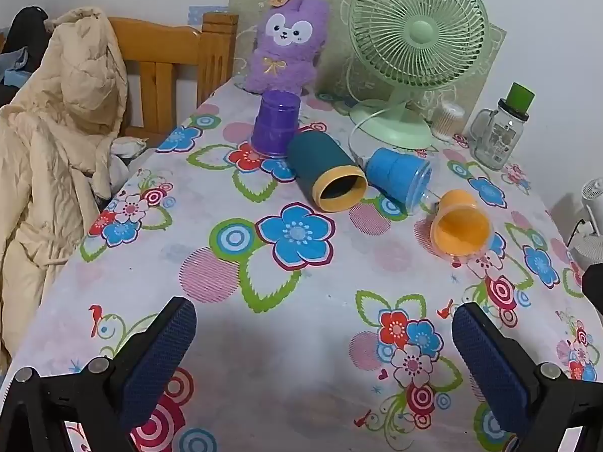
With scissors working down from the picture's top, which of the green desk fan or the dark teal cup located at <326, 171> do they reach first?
the green desk fan

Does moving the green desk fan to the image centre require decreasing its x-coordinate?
yes

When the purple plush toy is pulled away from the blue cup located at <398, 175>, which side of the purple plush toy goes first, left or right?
left

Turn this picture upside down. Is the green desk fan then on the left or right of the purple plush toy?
left

